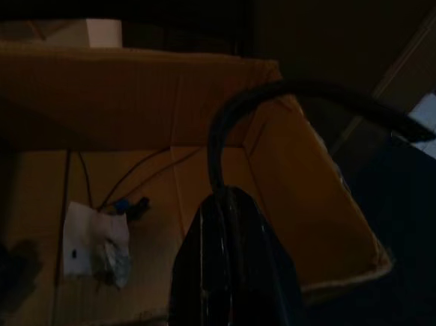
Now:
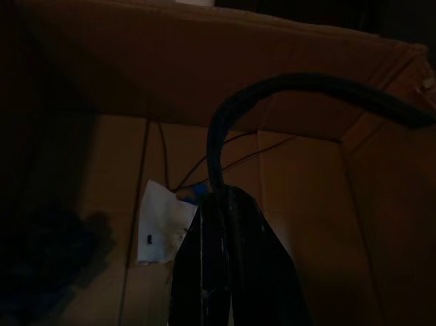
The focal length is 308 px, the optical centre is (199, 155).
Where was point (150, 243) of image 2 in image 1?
[75, 257]
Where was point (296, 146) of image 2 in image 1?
[204, 155]
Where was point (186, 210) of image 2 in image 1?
[106, 222]
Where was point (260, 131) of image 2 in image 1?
[172, 147]
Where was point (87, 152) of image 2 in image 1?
[10, 187]
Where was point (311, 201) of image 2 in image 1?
hidden
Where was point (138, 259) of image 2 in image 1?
[64, 273]
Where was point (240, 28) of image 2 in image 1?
[128, 61]
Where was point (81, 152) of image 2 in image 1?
[4, 188]
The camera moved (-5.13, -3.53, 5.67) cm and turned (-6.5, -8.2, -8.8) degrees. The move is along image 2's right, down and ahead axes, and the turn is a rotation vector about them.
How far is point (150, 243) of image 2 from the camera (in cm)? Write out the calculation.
Match in image 1: (75, 257)
Lens distortion: small
Without the rotation = (75, 257) rotated by (6.5, 8.2, 8.8) degrees = (116, 201)
Parallax in y = 201 - 243 = -42 px
Pixels from centre = 201 - 155 = 46 px
Depth = (focal length * move down - pixels from centre * move ahead) / parallax = (308 * (-3.53) - 46 * 5.67) / (-42) = (-1087.24 - 260.82) / (-42) = -1348.06 / (-42) = 32.1 cm
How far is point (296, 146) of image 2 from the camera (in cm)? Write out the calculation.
Match in image 1: (204, 155)
Lens distortion: small
Without the rotation = (204, 155) rotated by (6.5, 8.2, 8.8) degrees = (251, 124)
Parallax in x = 251 - 296 = -45 px
Pixels from centre = 251 - 199 = 52 px
Depth = (focal length * move right - pixels from centre * move ahead) / parallax = (308 * (-5.13) - 52 * 5.67) / (-45) = (-1580.04 - 294.84) / (-45) = -1874.88 / (-45) = 41.7 cm
